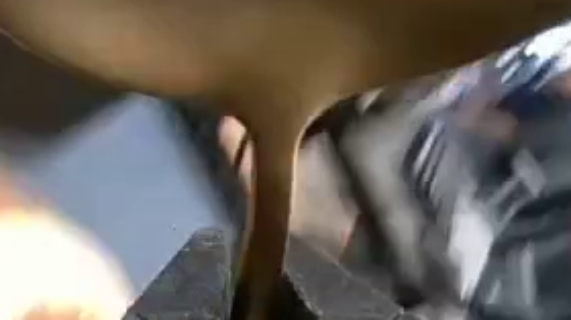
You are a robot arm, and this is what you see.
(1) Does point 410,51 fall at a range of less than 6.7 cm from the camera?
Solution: No.
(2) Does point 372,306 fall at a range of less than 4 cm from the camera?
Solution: No.
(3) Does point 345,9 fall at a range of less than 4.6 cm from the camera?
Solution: No.
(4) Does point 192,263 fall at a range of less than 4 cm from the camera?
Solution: No.
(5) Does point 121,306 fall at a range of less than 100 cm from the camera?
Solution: Yes.
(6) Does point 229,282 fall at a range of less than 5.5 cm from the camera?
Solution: No.
